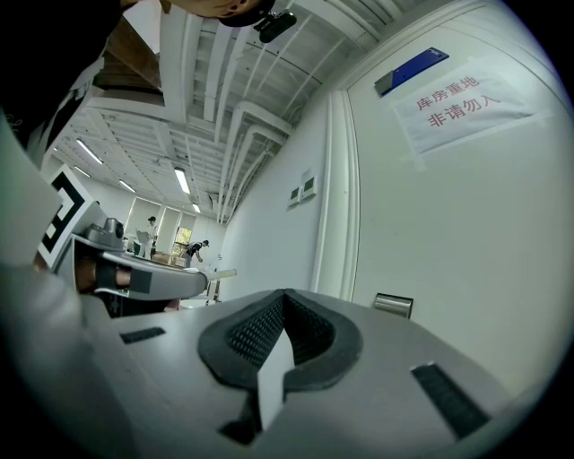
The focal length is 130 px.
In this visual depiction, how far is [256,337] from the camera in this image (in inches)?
2.49

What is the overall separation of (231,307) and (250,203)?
1.737 meters

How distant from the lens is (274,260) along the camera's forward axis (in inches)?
25.29

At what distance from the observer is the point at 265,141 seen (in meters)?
1.252

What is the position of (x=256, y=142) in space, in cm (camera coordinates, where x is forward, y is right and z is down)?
(142.7, -35.1, -93.5)

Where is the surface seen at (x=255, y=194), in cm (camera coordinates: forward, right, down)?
(163.6, -38.4, -36.0)

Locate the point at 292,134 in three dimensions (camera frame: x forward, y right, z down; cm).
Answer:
(103.6, 5.7, -76.2)

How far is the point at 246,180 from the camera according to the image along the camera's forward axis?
79.88 inches

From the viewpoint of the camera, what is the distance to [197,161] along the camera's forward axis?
2.047 metres

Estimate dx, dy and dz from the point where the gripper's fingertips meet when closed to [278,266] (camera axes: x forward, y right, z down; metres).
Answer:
(0.483, -0.028, 0.142)

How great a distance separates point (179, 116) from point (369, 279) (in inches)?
78.78

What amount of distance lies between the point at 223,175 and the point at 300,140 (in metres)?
1.512

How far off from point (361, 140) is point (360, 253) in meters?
0.343

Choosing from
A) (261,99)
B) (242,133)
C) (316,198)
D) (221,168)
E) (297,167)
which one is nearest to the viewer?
(316,198)

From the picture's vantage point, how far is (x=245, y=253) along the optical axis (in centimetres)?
123.1

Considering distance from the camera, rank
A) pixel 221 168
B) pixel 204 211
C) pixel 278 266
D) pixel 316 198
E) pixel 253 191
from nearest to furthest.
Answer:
1. pixel 316 198
2. pixel 278 266
3. pixel 253 191
4. pixel 221 168
5. pixel 204 211

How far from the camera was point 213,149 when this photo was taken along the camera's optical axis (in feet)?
5.732

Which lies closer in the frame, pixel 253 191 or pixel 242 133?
pixel 242 133

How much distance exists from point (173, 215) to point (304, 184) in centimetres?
451.8

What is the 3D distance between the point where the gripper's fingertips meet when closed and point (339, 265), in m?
0.244

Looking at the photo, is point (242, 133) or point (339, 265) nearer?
point (339, 265)

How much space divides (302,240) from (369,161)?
333 millimetres

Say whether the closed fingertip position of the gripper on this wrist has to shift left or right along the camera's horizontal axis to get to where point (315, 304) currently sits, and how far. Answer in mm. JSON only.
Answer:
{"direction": "right", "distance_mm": 25}

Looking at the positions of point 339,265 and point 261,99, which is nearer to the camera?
point 339,265

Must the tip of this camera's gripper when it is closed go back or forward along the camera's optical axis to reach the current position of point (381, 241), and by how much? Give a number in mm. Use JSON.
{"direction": "forward", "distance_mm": 136}

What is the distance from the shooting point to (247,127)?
3.658 ft

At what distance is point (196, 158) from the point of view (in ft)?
6.392
